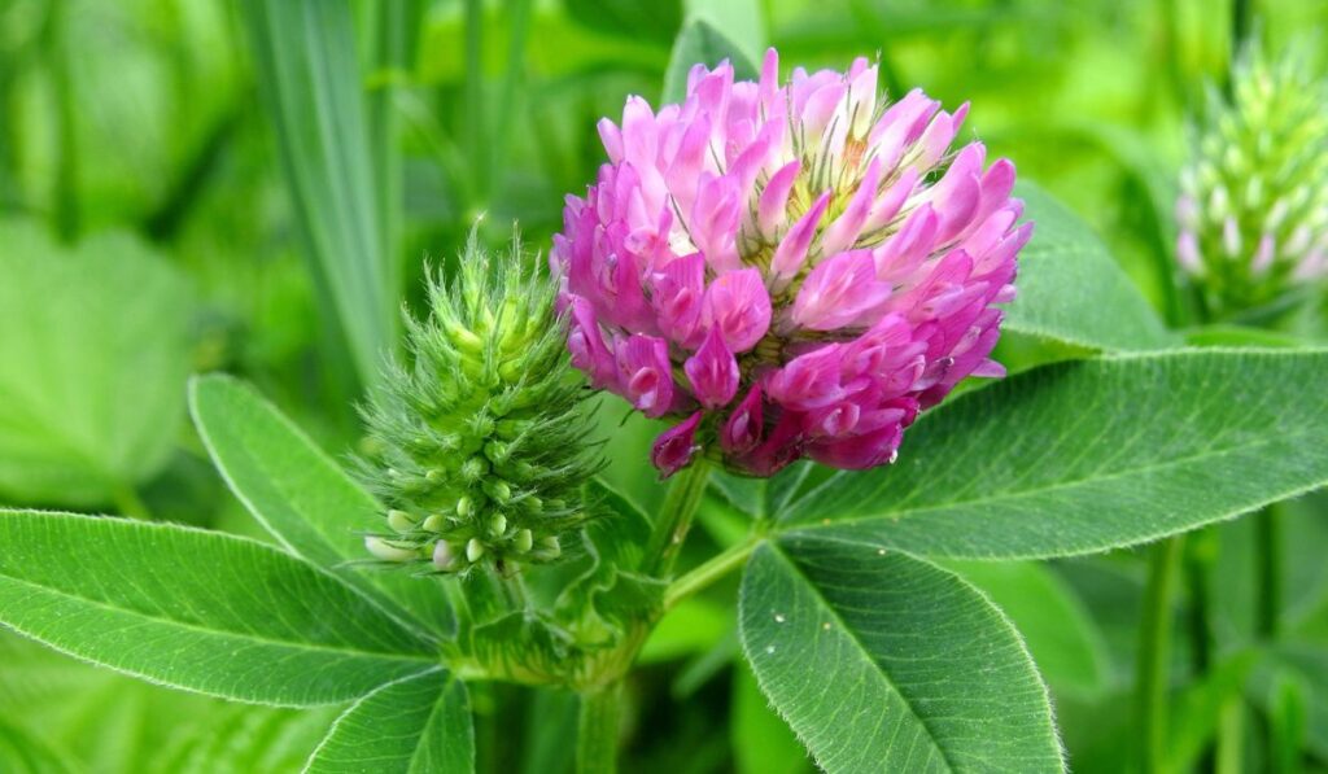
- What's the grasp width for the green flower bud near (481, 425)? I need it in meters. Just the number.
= 0.014
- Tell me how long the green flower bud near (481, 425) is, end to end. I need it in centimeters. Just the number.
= 2.0
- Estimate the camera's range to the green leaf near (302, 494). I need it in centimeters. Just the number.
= 16.3
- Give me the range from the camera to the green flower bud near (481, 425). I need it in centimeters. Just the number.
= 13.3
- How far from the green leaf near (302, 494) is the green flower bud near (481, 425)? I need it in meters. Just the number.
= 0.033
